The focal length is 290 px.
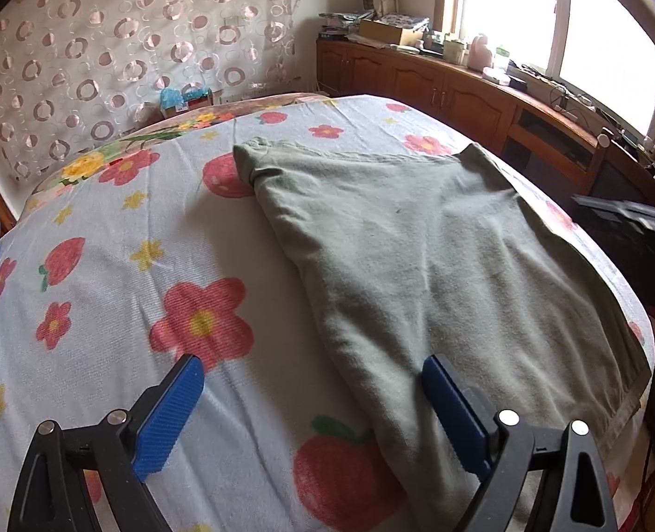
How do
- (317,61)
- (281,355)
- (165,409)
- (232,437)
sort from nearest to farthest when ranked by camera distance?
(165,409) < (232,437) < (281,355) < (317,61)

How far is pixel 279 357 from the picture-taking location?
0.115 metres

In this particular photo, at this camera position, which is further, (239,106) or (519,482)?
(239,106)

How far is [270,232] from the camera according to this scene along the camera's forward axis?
0.534 ft

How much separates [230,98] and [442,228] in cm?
182.0

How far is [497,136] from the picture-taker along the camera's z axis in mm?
964

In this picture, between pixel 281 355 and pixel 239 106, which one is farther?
pixel 239 106

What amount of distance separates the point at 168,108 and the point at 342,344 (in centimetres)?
170.3

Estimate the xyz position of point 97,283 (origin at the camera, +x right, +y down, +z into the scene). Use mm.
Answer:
(-136, 8, 131)

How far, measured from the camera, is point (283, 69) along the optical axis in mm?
1548

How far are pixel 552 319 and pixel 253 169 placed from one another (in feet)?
0.654

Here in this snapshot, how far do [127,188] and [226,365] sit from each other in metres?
0.185

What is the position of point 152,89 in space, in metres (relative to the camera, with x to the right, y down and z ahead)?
(-0.986, -1.051, 1.213)

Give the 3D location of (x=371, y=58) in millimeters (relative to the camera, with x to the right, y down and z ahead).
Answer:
(260, -1150, 1284)

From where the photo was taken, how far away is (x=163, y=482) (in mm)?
74

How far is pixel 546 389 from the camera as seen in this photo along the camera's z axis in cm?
10.1

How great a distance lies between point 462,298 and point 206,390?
0.123 m

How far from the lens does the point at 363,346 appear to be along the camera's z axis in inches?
4.15

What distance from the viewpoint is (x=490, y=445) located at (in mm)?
58

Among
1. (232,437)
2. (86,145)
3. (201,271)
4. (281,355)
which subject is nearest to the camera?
(232,437)

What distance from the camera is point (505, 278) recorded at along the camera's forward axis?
0.144 metres

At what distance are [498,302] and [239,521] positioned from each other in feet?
0.511

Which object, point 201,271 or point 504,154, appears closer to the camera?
point 201,271
